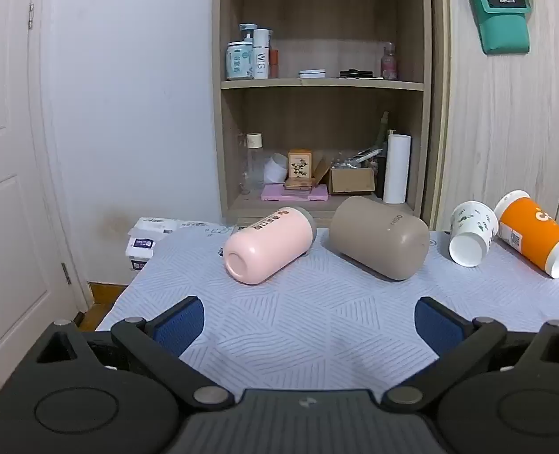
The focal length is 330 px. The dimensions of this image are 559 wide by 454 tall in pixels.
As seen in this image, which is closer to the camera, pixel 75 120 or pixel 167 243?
pixel 167 243

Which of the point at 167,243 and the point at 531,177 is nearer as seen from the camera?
the point at 167,243

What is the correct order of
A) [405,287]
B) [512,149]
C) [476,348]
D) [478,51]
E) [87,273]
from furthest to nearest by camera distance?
[87,273], [512,149], [478,51], [405,287], [476,348]

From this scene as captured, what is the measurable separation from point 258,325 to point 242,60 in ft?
1.951

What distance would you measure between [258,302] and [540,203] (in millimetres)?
760

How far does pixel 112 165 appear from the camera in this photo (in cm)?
114.5

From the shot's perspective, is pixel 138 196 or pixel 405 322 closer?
pixel 405 322

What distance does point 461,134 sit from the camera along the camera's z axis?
24.01 inches

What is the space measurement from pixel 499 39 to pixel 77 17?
54.57 inches

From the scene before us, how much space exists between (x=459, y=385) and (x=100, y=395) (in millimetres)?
76

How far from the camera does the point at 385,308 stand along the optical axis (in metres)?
0.312

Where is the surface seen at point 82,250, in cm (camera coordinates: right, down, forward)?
(-90.3, 11.0, 131.5)

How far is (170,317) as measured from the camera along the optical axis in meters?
0.111

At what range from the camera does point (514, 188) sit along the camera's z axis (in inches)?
25.15

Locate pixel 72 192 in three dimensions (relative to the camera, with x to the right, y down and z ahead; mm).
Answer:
(-888, -142, 1202)

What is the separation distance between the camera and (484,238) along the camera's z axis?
13.74 inches

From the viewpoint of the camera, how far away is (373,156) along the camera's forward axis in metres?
0.908

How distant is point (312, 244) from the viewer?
41.1 centimetres

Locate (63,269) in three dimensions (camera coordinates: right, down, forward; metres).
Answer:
(-0.954, 0.189, 1.215)

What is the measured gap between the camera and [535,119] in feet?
1.851

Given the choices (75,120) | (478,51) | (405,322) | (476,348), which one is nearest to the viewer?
(476,348)

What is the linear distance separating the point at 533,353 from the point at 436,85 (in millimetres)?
717

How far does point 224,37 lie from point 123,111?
0.593m
